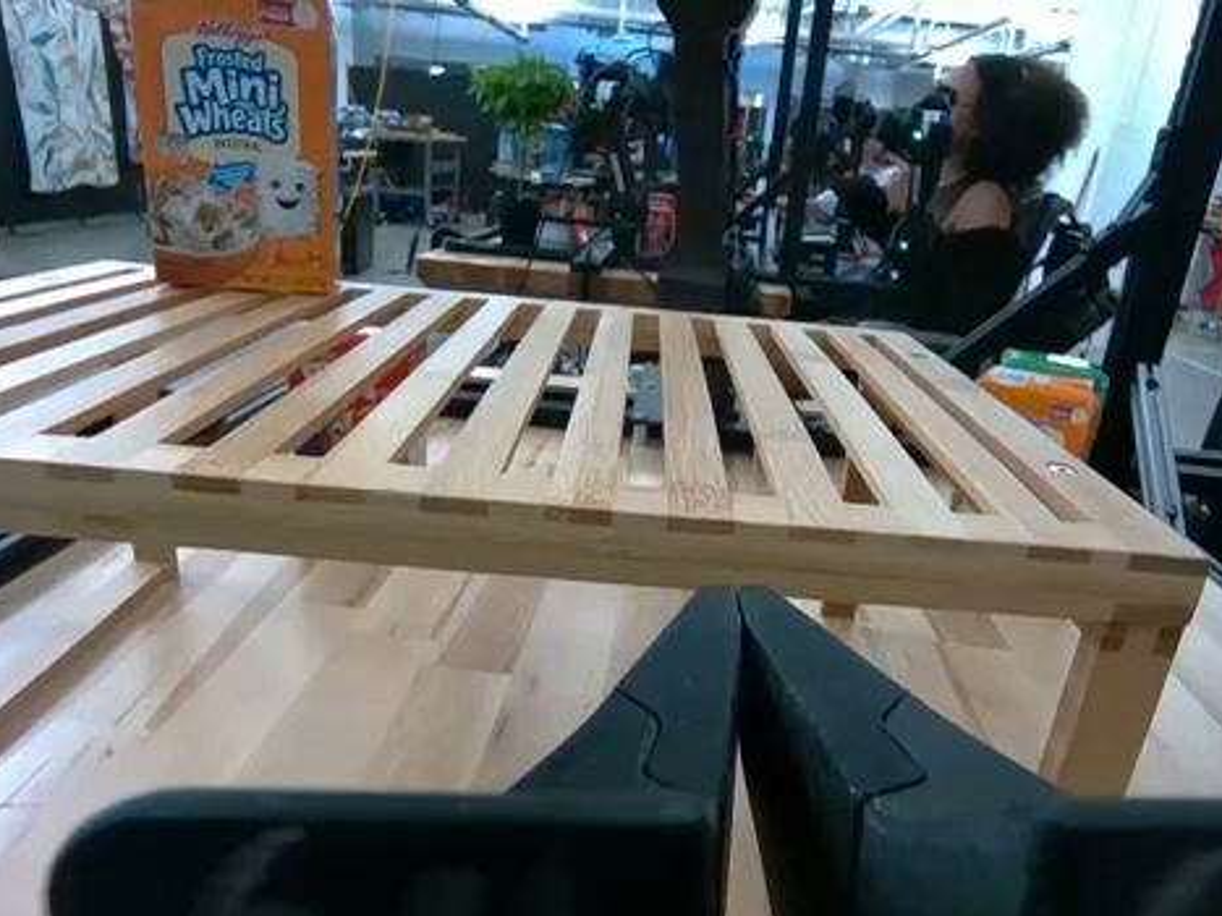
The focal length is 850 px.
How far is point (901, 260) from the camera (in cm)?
191.5
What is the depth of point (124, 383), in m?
0.237
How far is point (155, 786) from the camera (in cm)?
32.4
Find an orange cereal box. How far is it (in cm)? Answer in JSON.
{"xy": [231, 53], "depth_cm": 28.8}
